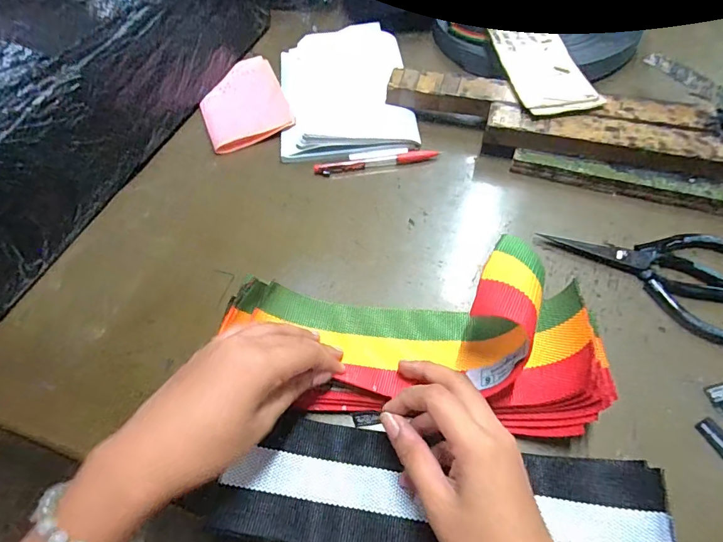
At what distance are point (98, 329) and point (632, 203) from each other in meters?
0.570

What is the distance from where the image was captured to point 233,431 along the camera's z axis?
24.1cm

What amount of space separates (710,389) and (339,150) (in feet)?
1.284

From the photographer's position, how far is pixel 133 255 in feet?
1.593

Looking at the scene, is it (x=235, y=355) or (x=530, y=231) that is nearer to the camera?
(x=235, y=355)

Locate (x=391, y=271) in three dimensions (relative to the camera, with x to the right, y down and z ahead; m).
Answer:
(0.027, 0.001, 0.395)

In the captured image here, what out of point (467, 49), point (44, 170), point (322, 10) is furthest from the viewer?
point (322, 10)

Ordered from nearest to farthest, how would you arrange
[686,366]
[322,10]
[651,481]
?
[651,481] < [686,366] < [322,10]

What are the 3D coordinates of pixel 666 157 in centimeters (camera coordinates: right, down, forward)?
(28.7, -10.7, 40.4)

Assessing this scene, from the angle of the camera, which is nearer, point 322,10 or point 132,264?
point 132,264

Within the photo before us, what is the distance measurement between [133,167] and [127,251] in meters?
0.093

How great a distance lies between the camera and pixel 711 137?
0.411 m

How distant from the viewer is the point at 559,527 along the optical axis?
0.278m

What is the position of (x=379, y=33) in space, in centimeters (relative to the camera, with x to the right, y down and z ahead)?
(2.4, -32.4, 58.4)

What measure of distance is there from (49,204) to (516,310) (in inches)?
15.97

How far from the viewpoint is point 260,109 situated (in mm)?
509

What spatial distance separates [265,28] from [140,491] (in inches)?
24.07

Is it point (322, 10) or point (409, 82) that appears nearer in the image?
point (409, 82)

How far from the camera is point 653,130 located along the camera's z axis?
0.422 metres

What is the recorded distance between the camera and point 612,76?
548mm

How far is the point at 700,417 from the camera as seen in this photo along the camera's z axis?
31.3cm

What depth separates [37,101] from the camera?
0.356 meters

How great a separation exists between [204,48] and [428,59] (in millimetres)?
281
